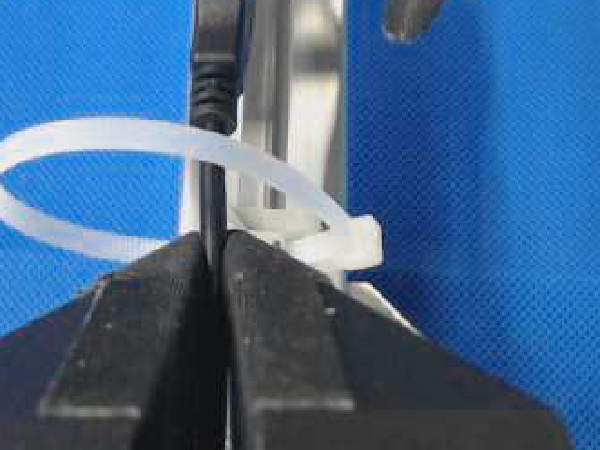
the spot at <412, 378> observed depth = 9.3 centimeters
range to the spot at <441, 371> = 9.5 centimeters
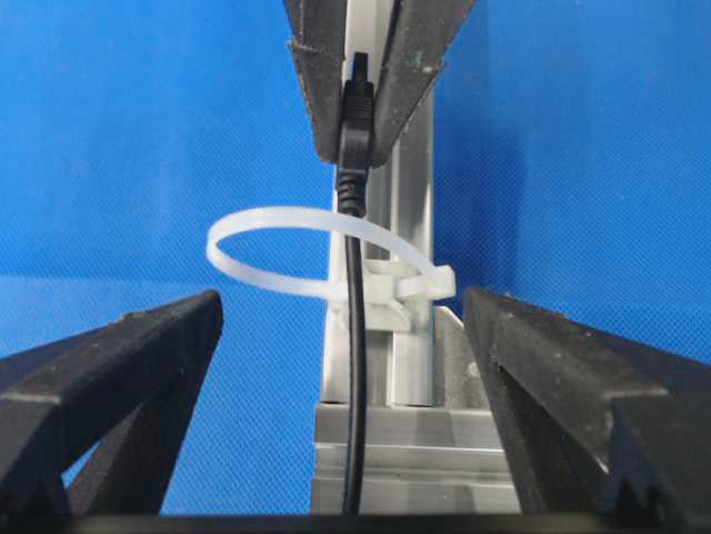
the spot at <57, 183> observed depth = 25.5 centimeters
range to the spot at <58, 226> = 24.7 centimeters
